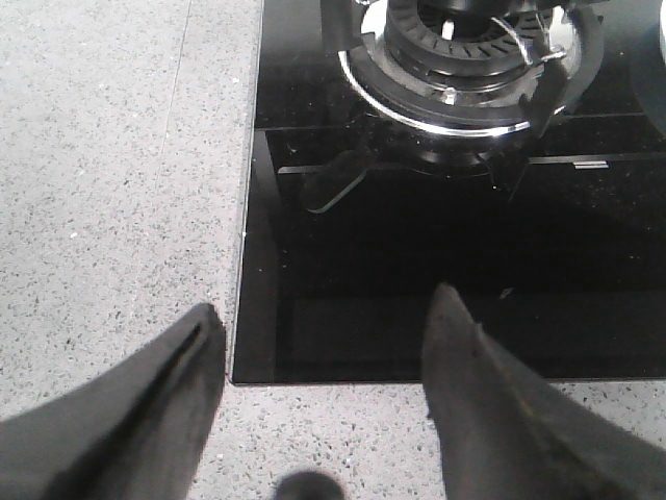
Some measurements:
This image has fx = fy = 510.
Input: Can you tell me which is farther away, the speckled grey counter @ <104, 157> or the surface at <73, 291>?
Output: The speckled grey counter @ <104, 157>
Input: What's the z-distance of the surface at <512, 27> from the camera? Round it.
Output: About 32 centimetres
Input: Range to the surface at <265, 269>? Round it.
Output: About 29 centimetres
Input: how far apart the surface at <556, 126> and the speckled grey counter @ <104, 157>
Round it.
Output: About 30 centimetres
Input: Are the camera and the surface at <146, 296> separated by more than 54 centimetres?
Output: No
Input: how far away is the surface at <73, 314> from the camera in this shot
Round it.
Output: About 29 centimetres
